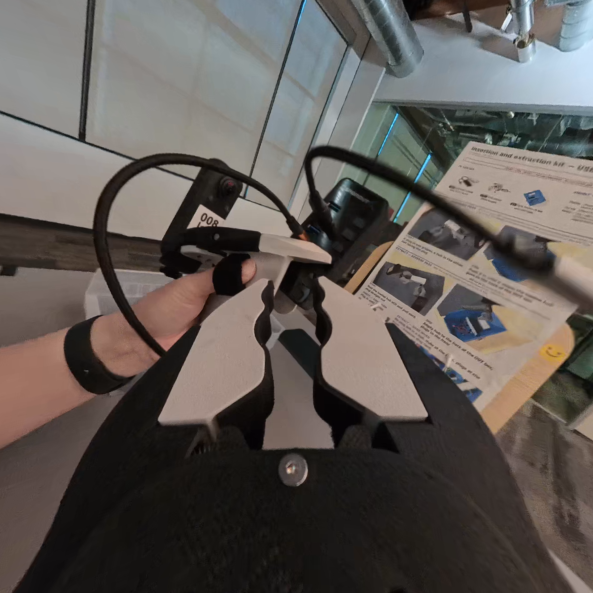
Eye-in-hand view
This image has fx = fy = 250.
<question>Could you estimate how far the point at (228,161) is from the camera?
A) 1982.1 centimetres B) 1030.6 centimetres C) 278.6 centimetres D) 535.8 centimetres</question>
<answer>C</answer>
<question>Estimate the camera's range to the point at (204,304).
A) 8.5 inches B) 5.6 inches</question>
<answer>A</answer>
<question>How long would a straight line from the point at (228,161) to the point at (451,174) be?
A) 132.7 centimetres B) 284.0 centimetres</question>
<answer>B</answer>
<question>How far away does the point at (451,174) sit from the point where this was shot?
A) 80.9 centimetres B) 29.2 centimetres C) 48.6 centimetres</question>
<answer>C</answer>
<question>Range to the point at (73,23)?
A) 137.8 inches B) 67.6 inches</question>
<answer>B</answer>
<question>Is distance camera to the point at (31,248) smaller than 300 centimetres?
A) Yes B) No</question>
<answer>A</answer>
